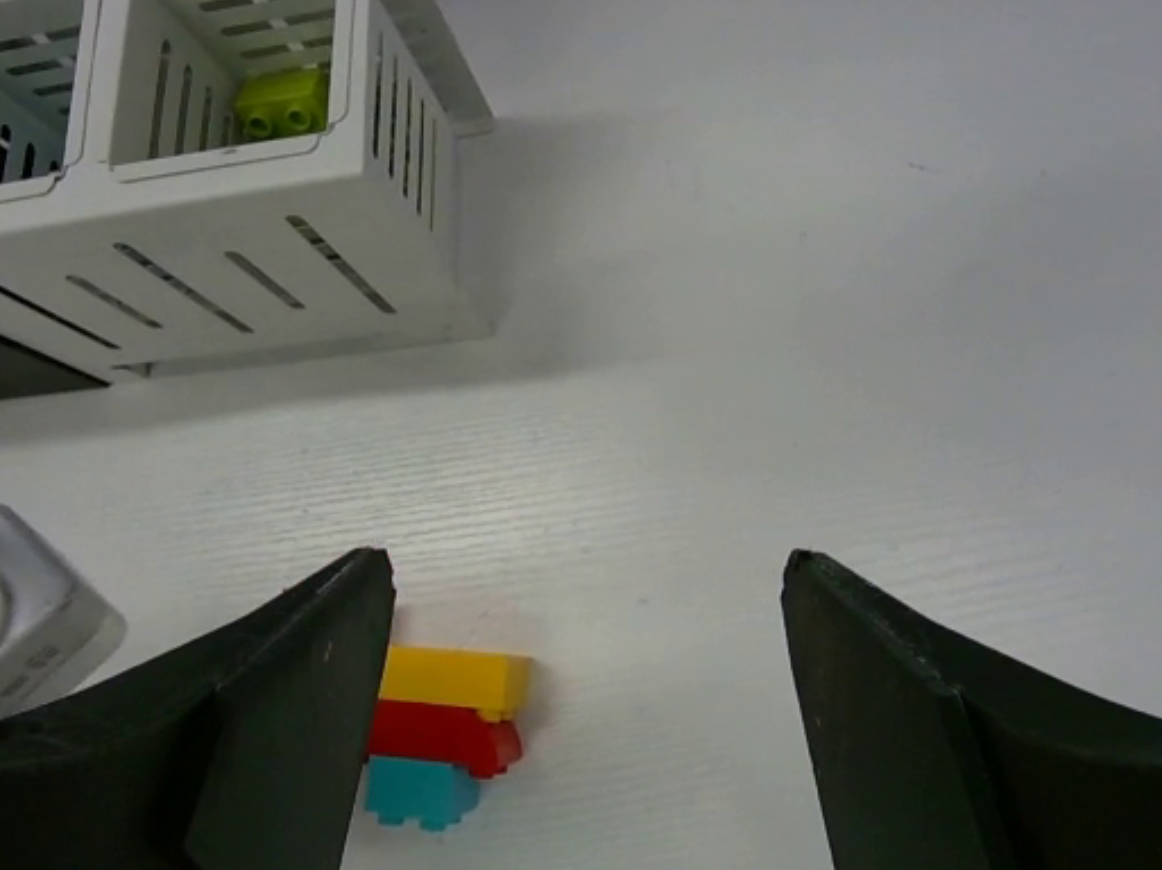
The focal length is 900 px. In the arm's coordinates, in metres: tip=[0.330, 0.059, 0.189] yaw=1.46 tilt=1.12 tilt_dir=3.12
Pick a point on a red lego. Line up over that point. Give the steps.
Red lego: at (433, 732)
Spot straight below the gripper: (696, 631)
Gap right in the image ≈ -0.090 m
Gap up in the image ≈ -0.035 m
Image right, in the arm's axes = (cos(yaw), sin(yaw)) = (cos(1.46), sin(1.46)) = (0.111, 0.994)
Image up, in the arm's axes = (-sin(yaw), cos(yaw)) = (-0.994, 0.111)
Move = gap right × image right + gap up × image up = -0.090 × (0.111, 0.994) + (-0.035) × (-0.994, 0.111) = (0.025, -0.093) m
Target = tip + move = (0.330, 0.059) + (0.025, -0.093) = (0.355, -0.034) m
Length of the move = √(0.025² + (-0.093)²) = 0.096 m
Lined up before moving (within 0.02 m)? 0.096 ≥ 0.02, so no
